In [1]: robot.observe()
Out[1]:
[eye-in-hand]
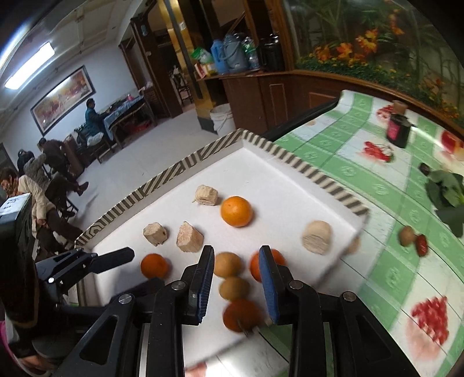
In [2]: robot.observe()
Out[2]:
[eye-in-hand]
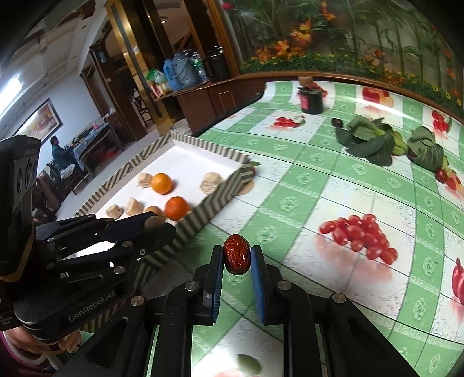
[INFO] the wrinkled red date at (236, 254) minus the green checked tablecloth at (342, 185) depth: -8.5 cm
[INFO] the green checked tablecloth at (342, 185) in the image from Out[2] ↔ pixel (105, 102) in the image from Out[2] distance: 507.3 cm
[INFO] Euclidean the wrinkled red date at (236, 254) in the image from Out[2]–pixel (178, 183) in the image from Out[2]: 20.4 cm
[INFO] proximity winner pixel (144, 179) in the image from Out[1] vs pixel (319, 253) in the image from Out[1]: Pixel (319, 253) in the image from Out[1]
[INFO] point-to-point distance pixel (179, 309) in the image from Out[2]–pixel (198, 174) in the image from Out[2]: 24.4 cm
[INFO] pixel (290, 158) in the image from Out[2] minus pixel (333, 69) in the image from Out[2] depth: -47.2 cm
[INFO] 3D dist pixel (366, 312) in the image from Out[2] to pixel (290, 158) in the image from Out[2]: 23.1 cm
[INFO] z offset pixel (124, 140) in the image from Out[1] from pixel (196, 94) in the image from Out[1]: 128.9 cm
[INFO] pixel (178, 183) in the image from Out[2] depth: 28.1 cm
